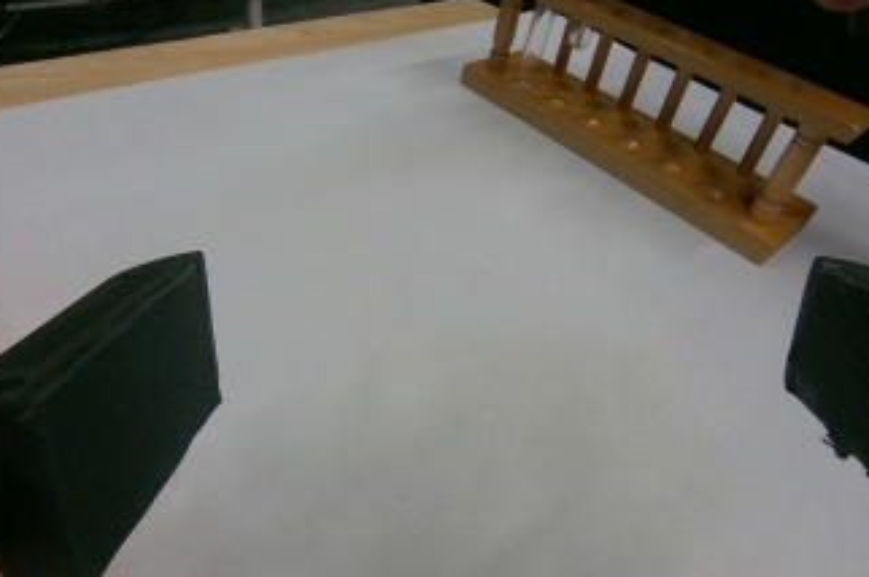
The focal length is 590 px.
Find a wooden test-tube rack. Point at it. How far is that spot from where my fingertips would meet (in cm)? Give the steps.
Where the fingertips would meet: pixel (495, 293), depth ≈ 11.4 cm
Wooden test-tube rack: pixel (740, 206), depth ≈ 33.4 cm
Forward = object depth - fingertip depth = 33.4 - 11.4 = 22.0 cm
Right of the fingertips ≈ 15.9 cm
Down from the fingertips ≈ -3.5 cm
Distance = sqrt(forward^2 + right^2 + down^2) = sqrt(22.0^2 + 15.9^2 + (-3.5)^2) = 27.4 cm
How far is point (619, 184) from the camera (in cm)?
36.0
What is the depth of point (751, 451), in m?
0.227
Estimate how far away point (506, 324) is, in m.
0.258
